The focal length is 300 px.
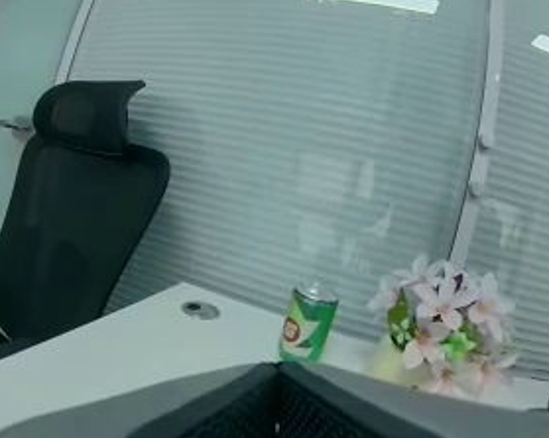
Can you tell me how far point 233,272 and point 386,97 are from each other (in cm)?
49.3

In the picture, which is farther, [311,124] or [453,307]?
[311,124]

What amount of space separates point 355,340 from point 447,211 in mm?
310

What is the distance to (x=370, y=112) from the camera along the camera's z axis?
56.8cm

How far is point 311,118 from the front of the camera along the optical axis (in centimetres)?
59.6

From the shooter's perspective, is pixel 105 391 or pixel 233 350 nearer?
pixel 105 391

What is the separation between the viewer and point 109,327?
36.4 centimetres

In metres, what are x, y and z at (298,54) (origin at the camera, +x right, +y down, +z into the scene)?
(0.051, -0.359, 0.596)

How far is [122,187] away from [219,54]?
376 mm

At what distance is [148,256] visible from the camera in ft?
2.28

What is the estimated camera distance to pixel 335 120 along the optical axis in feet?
1.92

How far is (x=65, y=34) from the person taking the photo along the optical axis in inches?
29.35

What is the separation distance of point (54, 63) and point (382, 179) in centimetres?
102.7

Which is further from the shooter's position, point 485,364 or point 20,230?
point 20,230

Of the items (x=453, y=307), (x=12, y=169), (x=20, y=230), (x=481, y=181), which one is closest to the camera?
(x=453, y=307)

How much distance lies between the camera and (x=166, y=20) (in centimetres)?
66.6

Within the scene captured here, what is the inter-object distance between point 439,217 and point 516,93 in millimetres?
313

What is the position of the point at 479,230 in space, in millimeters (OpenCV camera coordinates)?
(401, 22, 514)

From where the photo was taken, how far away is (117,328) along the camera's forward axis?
0.37 metres

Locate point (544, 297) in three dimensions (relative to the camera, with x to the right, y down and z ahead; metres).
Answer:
(0.561, 0.163, 0.481)

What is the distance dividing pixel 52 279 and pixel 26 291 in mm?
102

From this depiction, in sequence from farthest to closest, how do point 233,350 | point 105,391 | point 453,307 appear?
point 233,350, point 453,307, point 105,391

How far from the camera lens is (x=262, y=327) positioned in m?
0.49
